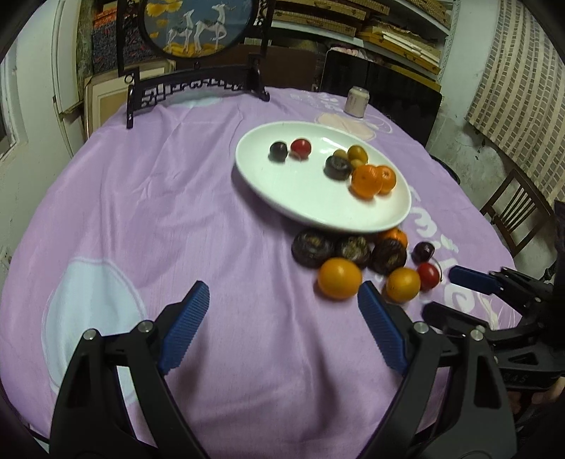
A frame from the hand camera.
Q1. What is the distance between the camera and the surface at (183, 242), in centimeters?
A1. 19.9 cm

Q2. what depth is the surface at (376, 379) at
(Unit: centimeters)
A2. 13.6 cm

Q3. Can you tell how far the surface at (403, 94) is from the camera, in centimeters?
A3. 111.2 cm

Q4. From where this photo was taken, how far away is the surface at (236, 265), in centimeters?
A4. 19.5 cm

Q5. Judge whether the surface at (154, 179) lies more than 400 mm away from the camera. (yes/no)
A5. no

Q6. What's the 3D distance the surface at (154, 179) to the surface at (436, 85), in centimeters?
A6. 186.6 cm

